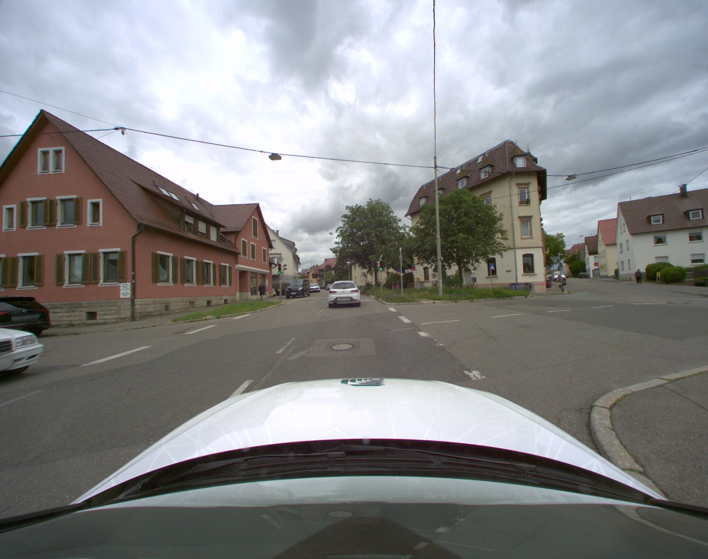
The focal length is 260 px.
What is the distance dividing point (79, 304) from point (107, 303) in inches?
59.4

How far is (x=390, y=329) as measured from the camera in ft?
25.2

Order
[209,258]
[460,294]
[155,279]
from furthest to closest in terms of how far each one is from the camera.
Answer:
[209,258] > [460,294] > [155,279]

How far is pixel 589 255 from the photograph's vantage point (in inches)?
3067

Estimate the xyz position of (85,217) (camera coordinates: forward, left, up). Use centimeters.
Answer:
(1295, 1334, 290)

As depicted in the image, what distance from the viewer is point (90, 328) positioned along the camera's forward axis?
473 inches

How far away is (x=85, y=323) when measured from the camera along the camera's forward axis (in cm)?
1269

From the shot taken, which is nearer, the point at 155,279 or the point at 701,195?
the point at 155,279

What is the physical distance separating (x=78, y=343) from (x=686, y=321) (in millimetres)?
17922

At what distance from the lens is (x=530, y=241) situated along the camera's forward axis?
25.7 metres

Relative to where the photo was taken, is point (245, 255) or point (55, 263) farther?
point (245, 255)

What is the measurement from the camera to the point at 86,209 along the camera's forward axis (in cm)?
1300

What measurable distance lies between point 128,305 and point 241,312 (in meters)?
5.09

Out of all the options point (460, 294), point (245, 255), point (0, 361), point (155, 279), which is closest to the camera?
point (0, 361)

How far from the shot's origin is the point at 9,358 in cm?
442

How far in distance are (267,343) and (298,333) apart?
3.83ft

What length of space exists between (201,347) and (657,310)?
15506mm

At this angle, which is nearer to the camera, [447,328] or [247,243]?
[447,328]

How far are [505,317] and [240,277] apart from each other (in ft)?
73.7

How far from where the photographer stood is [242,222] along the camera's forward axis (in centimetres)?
2338

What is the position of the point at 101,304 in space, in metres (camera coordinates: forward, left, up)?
(12.65, 12.30, -1.26)

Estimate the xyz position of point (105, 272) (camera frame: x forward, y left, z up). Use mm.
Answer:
(12996, 12439, 266)

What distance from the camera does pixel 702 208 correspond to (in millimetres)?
34105
